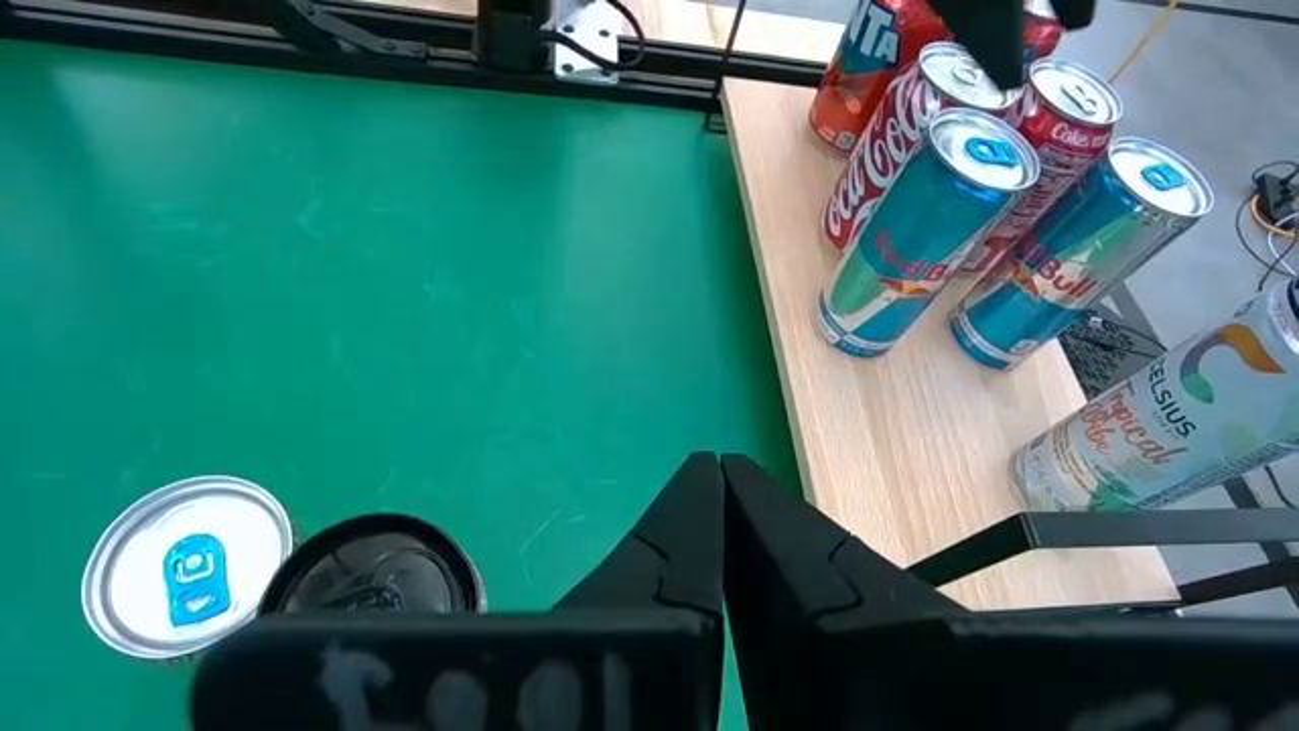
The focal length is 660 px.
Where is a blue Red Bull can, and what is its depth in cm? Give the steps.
Position in the image: (1139, 200)
Opposite edges: (1039, 219), (1107, 287)
Size in the image = sqrt((1107 - 1039)^2 + (287 - 219)^2) = 96 px
Actual size: about 4.8 cm
Depth = focal length * actual size / size in the image = 660 * 4.8 / 96 = 33.0 cm
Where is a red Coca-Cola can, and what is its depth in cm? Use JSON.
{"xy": [944, 82], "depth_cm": 33.4}
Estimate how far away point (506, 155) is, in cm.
48.6
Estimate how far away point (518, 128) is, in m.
0.503
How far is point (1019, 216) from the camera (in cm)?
39.3
